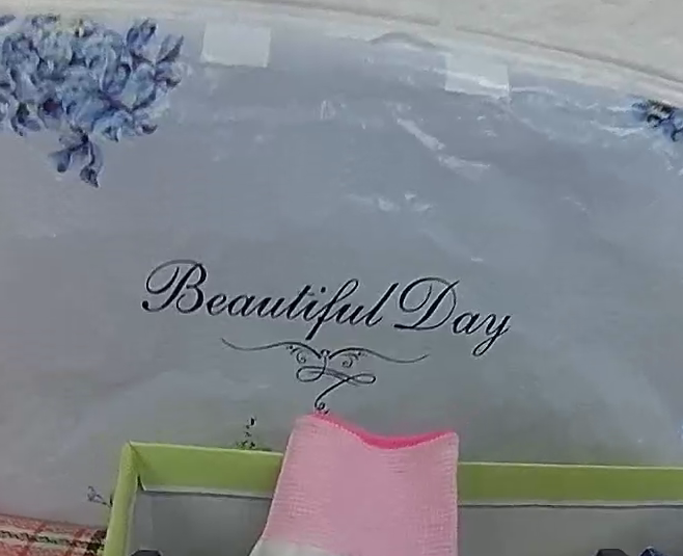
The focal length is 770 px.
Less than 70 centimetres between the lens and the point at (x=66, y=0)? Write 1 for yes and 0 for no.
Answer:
1
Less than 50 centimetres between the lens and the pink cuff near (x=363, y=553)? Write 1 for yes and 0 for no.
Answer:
1
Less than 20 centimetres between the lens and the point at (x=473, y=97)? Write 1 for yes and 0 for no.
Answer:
0
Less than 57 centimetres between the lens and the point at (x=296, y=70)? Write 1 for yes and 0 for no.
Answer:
1
